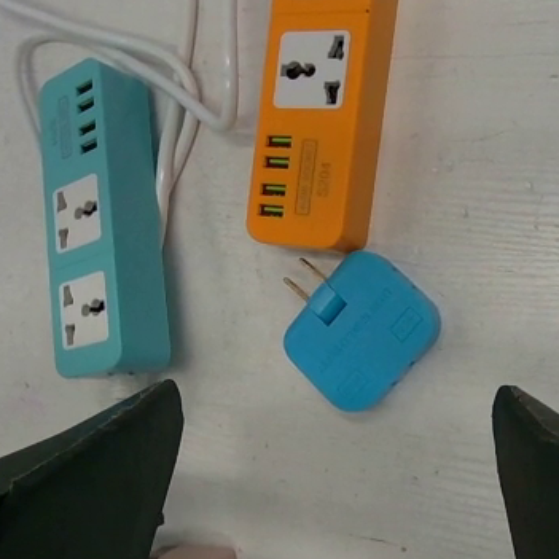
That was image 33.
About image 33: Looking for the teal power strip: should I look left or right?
left
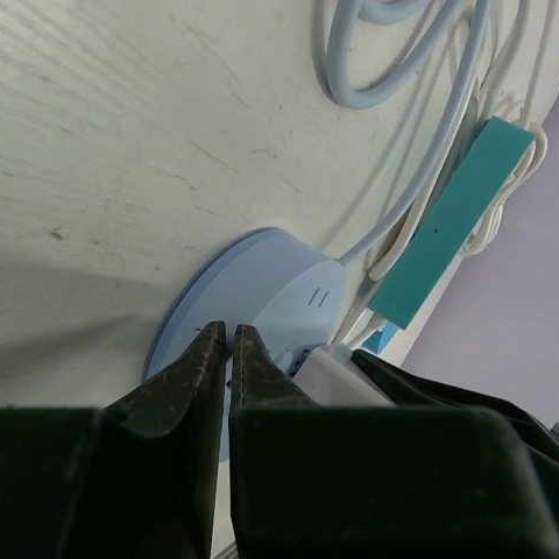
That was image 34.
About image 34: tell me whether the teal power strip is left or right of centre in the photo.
right
